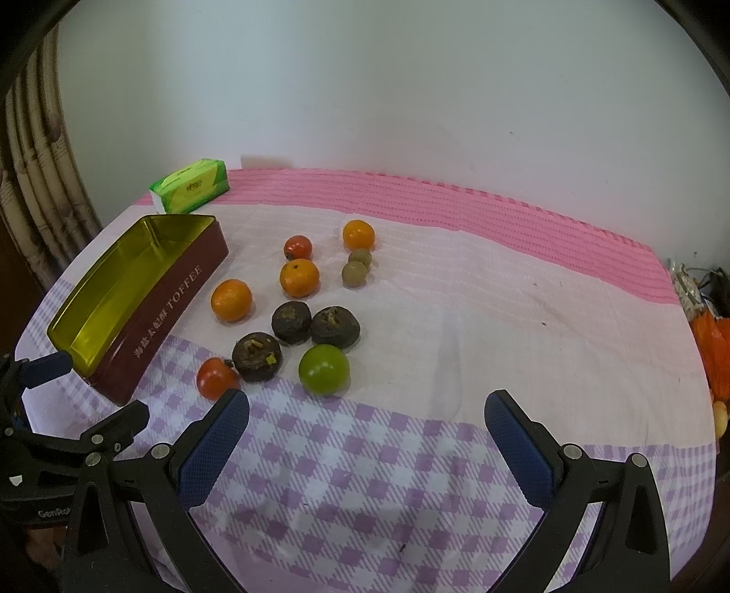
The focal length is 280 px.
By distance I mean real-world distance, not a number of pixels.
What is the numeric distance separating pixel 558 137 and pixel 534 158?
61 millimetres

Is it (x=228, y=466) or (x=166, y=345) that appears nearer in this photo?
(x=228, y=466)

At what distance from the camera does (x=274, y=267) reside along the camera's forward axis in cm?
29.5

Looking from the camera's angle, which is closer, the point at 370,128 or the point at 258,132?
the point at 370,128

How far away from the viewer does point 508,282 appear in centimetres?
28.5

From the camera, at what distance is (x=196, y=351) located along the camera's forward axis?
0.22 meters

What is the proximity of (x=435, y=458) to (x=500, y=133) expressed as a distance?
45.1cm

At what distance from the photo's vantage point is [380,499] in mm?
154

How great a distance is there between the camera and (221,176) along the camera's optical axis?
1.344ft

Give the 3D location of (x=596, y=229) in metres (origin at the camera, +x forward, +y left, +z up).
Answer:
(0.376, -0.424, 0.149)

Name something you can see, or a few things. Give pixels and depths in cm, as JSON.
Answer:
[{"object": "green tissue pack", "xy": [190, 186], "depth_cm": 37.1}, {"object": "green fruit", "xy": [324, 370], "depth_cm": 18.5}, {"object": "open maroon tin", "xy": [151, 310], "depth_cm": 20.7}]

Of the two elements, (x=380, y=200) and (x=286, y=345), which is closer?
(x=286, y=345)

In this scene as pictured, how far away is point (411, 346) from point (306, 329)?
0.09 metres

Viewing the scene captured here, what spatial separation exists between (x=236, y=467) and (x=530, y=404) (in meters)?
0.23

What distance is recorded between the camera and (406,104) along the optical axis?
0.35m

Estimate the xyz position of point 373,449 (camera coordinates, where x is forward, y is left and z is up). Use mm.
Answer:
(178, -4, -97)

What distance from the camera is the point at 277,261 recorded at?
0.993 feet

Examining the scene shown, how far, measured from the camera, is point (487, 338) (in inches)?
9.38
